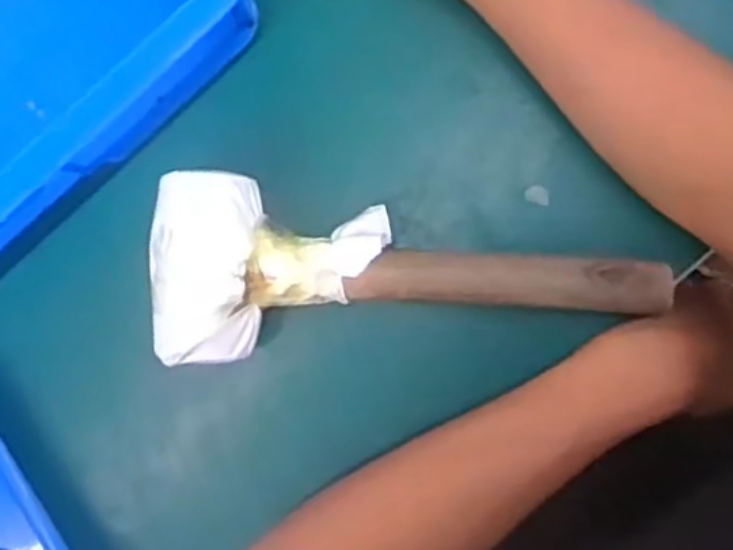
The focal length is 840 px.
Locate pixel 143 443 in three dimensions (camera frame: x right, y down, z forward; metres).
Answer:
(-0.133, 0.100, 0.503)

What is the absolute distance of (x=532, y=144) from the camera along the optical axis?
488 millimetres

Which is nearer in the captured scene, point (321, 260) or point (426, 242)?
point (321, 260)

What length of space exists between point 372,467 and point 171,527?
5.04 inches

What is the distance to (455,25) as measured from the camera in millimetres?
479

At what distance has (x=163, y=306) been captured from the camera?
44.9cm

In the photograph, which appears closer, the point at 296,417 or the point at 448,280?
the point at 448,280

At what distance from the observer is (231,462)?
507 mm

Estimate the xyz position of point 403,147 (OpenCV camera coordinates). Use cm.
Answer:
(2.2, -7.5, 49.4)

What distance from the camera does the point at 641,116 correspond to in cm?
41.3

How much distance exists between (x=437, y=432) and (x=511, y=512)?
77mm

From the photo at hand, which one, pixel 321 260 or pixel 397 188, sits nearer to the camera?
pixel 321 260

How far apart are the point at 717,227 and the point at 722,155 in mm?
50

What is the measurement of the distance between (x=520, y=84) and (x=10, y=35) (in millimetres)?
305

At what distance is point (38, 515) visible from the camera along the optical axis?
0.491 meters

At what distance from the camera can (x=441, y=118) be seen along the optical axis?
1.594 ft

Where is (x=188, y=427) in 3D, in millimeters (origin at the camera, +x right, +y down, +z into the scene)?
(-107, 91, 504)

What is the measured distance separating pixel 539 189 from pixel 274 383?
194 mm

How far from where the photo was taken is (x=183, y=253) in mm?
442

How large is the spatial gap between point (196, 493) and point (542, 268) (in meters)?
0.244

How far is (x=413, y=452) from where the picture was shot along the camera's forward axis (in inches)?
19.17
